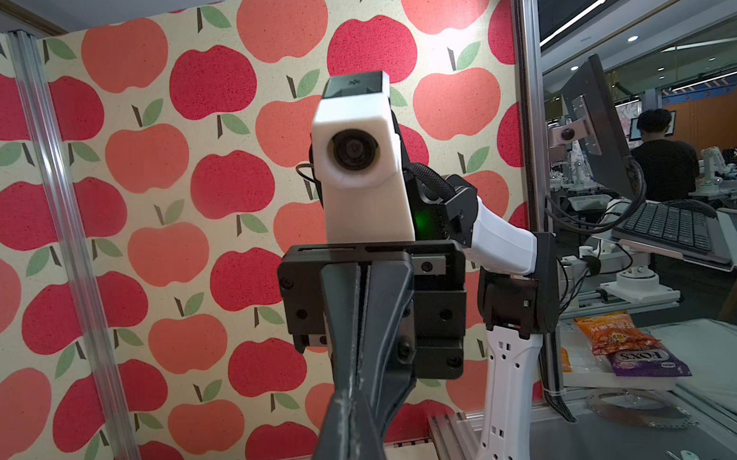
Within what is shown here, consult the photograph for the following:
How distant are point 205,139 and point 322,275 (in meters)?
0.636

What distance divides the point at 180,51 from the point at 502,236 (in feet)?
2.307

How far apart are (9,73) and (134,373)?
651 mm

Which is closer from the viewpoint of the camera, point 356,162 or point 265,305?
point 356,162

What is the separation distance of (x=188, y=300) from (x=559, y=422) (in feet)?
2.831

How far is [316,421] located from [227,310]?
33.0 centimetres

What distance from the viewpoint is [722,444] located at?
24.94 inches

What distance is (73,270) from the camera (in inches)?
25.55

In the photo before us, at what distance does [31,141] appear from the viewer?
60.7cm

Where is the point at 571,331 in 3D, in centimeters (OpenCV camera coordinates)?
(54.9, 25.9, 90.2)

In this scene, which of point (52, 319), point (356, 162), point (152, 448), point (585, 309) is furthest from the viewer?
point (585, 309)

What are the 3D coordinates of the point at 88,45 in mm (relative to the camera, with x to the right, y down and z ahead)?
(-592, -365, 620)

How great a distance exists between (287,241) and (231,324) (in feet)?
0.745

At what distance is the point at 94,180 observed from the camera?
0.656 metres

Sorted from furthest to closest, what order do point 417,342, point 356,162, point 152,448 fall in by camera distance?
point 152,448, point 417,342, point 356,162

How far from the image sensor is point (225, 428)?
2.449 feet

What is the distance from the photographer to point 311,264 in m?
0.166

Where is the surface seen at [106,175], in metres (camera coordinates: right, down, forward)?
(-0.580, -0.112, 0.656)

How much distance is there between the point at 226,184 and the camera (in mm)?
673

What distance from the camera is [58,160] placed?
2.071 ft

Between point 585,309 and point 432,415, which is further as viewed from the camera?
point 585,309

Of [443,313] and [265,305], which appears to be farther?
[265,305]

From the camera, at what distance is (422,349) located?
6.85 inches
